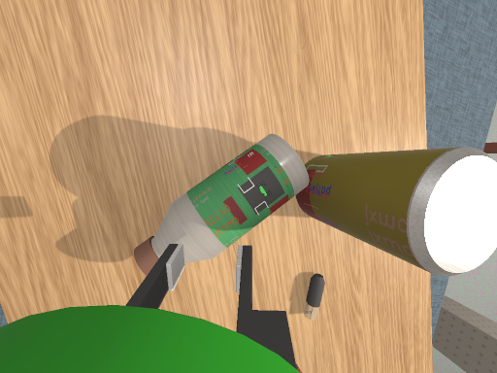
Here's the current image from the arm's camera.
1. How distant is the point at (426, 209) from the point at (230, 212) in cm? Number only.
10.4
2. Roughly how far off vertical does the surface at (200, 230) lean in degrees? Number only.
83
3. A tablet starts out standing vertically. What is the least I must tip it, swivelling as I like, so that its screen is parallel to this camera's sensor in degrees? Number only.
74
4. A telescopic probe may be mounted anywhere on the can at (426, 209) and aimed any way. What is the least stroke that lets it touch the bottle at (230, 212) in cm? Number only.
0.5
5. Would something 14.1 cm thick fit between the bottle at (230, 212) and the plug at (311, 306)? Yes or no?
No
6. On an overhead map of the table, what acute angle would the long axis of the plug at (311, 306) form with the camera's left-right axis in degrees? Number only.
79
